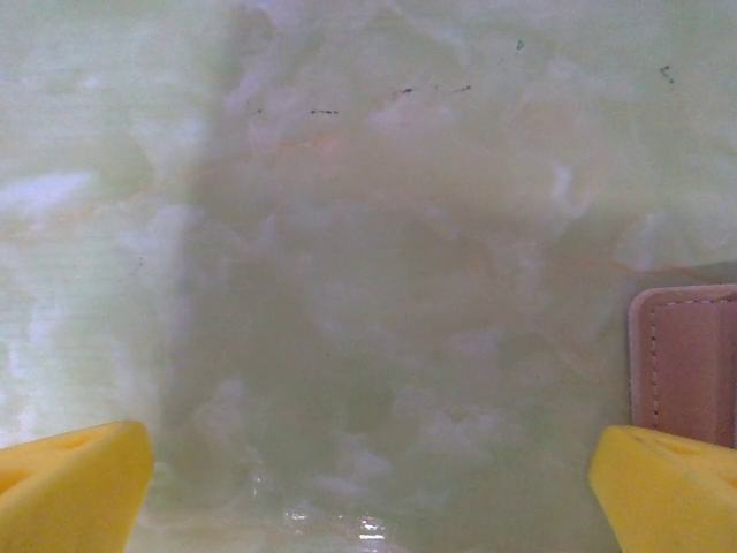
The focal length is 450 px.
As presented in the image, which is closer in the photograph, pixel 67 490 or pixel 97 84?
pixel 67 490

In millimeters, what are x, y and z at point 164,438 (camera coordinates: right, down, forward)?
(-44, 35, 98)

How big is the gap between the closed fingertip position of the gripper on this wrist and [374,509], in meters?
0.020

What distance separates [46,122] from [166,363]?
0.057 meters

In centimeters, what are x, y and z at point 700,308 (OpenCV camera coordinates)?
(6.2, 0.6, 8.4)

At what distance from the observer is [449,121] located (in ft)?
0.296

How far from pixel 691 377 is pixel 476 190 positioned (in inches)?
2.15

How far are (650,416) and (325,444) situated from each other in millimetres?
66

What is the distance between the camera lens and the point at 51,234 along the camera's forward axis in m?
0.096

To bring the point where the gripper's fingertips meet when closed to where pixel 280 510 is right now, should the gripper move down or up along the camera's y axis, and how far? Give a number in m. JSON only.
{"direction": "down", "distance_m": 0.021}

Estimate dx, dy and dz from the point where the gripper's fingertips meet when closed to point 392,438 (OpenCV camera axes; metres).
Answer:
(0.004, 0.004, -0.001)

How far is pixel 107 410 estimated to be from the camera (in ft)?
0.322

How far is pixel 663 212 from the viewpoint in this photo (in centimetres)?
8.9

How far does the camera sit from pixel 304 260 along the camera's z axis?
9.4 centimetres

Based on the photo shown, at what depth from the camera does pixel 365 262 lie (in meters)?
0.093

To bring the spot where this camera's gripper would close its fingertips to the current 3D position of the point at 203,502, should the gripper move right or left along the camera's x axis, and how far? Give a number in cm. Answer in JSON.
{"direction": "left", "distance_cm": 3.7}

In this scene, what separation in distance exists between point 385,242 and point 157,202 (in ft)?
0.160

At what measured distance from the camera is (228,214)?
0.308 feet

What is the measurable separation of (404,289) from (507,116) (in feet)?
0.131

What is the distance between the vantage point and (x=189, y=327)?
0.096 meters

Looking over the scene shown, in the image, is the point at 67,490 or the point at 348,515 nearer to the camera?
the point at 67,490

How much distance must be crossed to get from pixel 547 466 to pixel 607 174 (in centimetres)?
6.0

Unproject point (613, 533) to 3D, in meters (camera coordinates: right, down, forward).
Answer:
(0.051, 0.053, 0.093)

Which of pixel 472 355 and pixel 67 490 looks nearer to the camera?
pixel 67 490

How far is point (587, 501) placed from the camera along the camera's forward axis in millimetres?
93
